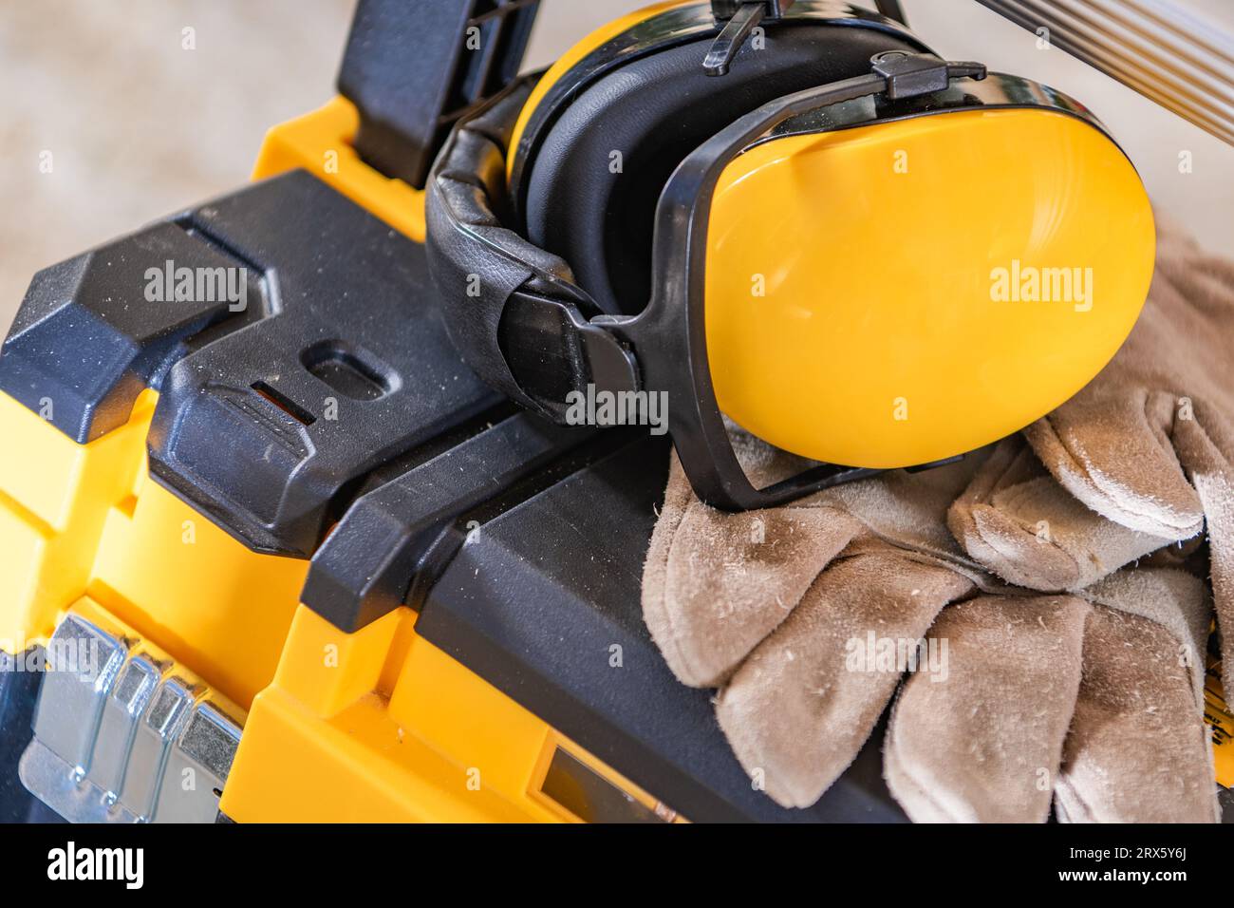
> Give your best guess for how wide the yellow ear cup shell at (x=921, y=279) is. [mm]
The yellow ear cup shell at (x=921, y=279): about 73 millimeters.
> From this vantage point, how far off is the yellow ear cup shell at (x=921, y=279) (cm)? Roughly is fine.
45 centimeters, roughly.
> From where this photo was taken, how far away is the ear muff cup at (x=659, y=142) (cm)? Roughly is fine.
The camera is 48 centimeters from the ear muff cup at (x=659, y=142).
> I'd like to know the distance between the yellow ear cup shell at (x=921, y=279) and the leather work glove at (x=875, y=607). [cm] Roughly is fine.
About 7 centimeters apart.
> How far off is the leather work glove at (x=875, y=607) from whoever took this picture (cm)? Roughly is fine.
About 47 centimeters.
